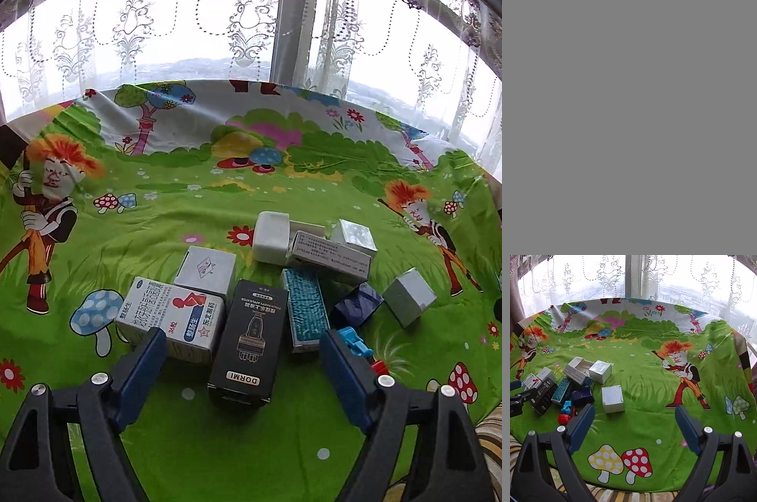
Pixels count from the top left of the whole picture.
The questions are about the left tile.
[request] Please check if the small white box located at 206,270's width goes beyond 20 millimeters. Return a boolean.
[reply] True
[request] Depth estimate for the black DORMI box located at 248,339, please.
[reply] About 146 millimeters.
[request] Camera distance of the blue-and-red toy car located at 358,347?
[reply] About 156 millimeters.
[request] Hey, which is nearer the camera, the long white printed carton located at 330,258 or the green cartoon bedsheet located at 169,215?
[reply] The long white printed carton.
